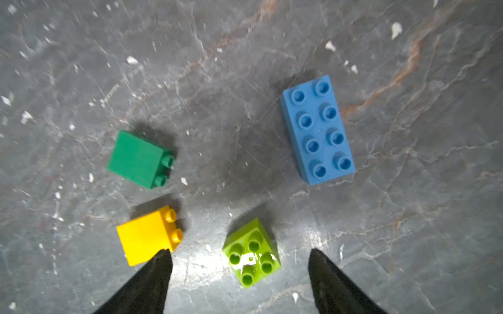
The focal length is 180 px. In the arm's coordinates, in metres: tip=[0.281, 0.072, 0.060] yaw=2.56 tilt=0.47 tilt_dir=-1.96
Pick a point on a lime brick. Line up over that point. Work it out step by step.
Lime brick: pixel (252, 254)
Spot straight below the gripper: (247, 232)
Offset right in the image ~ 0.003 m
Offset up in the image ~ -0.014 m
Image right, in the arm's axes = (cos(yaw), sin(yaw)) = (cos(2.56), sin(2.56)) = (-0.836, 0.549)
Image up, in the arm's axes = (-sin(yaw), cos(yaw)) = (-0.549, -0.836)
Move = offset right * image right + offset up * image up = 0.003 * (-0.836, 0.549) + (-0.014) * (-0.549, -0.836) = (0.005, 0.013) m
Target = tip + move = (0.281, 0.072) + (0.005, 0.013) = (0.286, 0.085) m
Length of the move = sqrt(0.005**2 + 0.013**2) = 0.014 m
Lined up before the move (within 0.02 m)? 0.014 < 0.02, so yes
